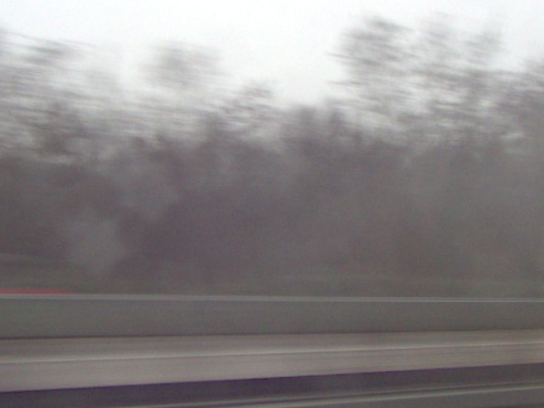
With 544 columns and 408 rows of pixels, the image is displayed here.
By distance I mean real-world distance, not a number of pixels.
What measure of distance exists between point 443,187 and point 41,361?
47621 millimetres

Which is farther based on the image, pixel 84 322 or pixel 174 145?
pixel 174 145

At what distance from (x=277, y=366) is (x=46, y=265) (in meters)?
1.52

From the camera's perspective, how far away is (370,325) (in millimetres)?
4683

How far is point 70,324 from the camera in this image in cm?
362

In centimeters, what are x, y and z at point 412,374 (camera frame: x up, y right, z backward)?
(-113, 96, -563)

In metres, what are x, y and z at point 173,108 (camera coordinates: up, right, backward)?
(4.56, -4.96, -40.81)

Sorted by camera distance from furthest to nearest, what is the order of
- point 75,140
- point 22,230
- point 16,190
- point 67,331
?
point 75,140 → point 16,190 → point 22,230 → point 67,331

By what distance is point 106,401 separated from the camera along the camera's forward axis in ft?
12.6

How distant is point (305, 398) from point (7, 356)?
153 cm

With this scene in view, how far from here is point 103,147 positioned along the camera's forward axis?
3960 cm

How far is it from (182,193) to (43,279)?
38.0m

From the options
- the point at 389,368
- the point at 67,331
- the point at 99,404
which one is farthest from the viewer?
the point at 389,368

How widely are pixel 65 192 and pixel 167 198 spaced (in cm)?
872

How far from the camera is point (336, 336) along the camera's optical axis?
4.57 m

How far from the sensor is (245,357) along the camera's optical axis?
461 centimetres

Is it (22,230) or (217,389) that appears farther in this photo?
(22,230)

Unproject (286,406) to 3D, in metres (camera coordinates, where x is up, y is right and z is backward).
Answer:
(-0.99, 0.07, -4.08)

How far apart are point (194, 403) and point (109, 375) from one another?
0.49 m

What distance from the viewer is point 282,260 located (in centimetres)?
3882

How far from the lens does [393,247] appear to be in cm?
511

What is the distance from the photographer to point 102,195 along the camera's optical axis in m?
39.1

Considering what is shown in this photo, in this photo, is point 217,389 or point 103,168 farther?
point 103,168
